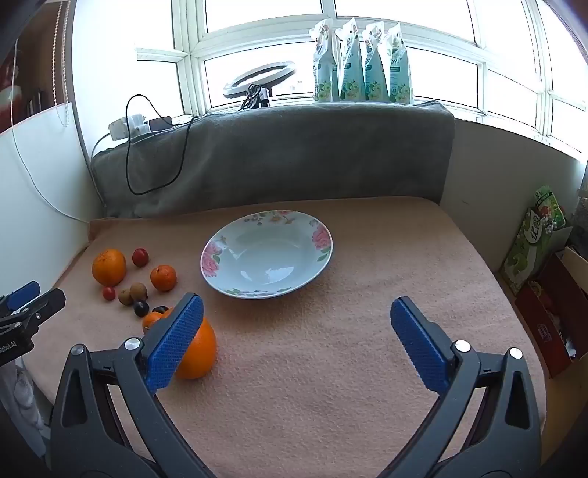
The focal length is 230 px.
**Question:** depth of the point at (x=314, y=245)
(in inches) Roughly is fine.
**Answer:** Depth: 12 in.

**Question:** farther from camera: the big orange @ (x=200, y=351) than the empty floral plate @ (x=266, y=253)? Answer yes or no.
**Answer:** No.

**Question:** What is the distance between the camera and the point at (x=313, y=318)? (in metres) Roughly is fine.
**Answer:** Estimated at 0.23 m.

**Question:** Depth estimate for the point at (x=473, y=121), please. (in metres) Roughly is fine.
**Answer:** Roughly 0.30 m.

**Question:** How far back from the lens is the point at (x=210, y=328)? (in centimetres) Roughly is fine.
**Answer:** It's about 19 cm away.

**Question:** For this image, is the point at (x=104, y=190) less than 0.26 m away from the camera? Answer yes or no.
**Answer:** No.

